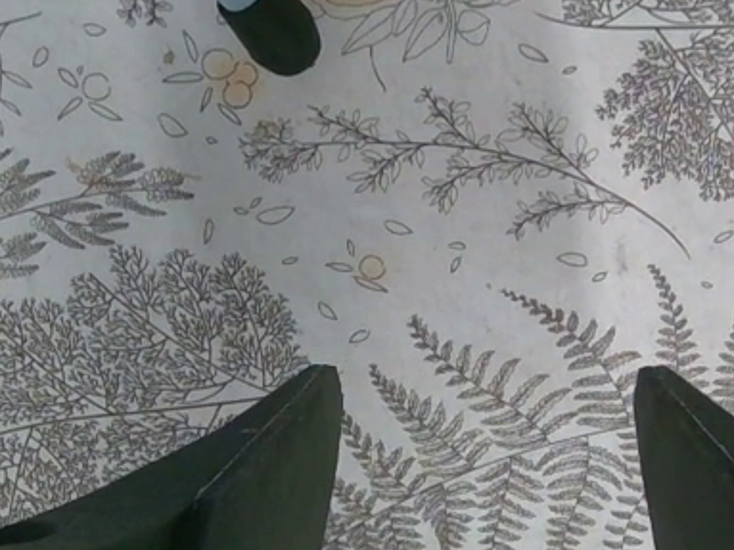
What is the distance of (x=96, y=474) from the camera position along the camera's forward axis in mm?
278

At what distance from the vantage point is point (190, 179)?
252 millimetres

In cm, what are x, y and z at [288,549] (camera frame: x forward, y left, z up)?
(11.3, 1.0, -3.6)

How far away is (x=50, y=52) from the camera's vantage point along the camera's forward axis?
0.828ft

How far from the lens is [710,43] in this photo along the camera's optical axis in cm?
21.4

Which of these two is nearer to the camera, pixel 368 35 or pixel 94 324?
pixel 368 35

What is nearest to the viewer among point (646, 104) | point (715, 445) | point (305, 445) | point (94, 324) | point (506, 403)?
point (715, 445)

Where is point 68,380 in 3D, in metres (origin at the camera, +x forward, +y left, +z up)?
(0.273, 0.090, -0.033)

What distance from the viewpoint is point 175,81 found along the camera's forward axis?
24.7 cm

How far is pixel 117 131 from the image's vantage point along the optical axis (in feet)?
0.83

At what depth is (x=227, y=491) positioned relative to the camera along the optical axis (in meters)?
0.09

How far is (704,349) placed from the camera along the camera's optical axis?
231 millimetres

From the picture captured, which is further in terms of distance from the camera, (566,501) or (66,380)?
(66,380)

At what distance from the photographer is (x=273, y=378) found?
26.0 cm

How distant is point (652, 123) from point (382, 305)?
0.09 meters

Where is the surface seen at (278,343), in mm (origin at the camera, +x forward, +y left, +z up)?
(257, 25, -21)

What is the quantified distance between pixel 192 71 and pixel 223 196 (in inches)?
1.42

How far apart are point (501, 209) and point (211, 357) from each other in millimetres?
99

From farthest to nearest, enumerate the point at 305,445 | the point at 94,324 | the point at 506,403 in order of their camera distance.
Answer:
the point at 94,324
the point at 506,403
the point at 305,445

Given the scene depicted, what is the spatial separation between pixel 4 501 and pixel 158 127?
0.435 ft

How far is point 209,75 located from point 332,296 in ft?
0.24

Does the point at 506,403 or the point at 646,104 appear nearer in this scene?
the point at 646,104
